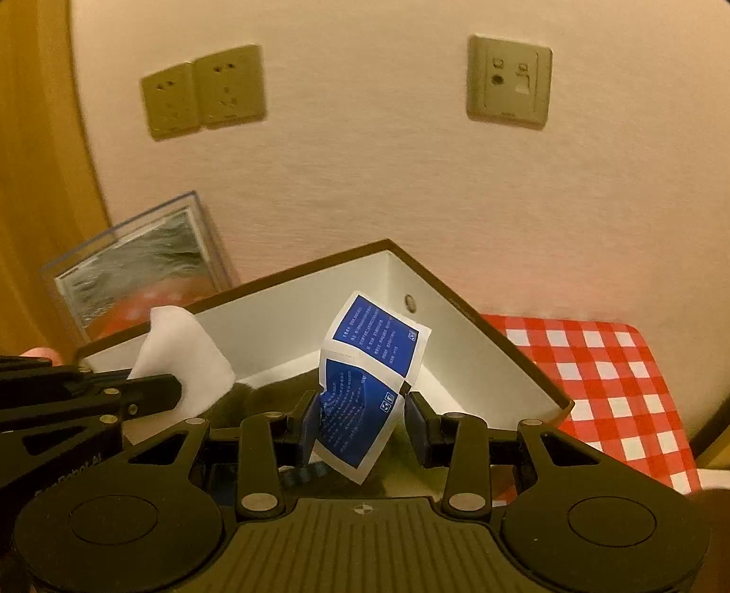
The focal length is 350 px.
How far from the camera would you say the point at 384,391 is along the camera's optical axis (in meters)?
0.145

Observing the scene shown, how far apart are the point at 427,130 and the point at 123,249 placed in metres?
0.360

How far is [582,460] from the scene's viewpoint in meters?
0.066

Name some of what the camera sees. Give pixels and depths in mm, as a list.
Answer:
- red-and-white checked cloth (596, 366): 355 mm
- blue-and-white packet (371, 366): 147 mm

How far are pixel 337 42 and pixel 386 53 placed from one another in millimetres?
50

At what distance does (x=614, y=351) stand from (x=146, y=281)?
58.5 centimetres

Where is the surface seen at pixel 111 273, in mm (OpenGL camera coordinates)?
(-290, 30, -332)

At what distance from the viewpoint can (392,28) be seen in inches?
10.69

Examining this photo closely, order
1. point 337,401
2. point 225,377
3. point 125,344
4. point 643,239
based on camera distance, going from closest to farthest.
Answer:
1. point 337,401
2. point 225,377
3. point 125,344
4. point 643,239

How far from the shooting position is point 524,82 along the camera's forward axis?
278 millimetres

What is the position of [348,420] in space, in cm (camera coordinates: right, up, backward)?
(-0.7, -5.3, -14.5)

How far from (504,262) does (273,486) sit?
0.401 m

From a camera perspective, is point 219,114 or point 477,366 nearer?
point 477,366

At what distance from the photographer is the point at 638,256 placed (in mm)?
358

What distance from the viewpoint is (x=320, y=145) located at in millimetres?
360

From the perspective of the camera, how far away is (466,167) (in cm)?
34.8

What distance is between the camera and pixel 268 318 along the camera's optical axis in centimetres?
34.5

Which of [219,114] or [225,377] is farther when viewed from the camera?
[219,114]
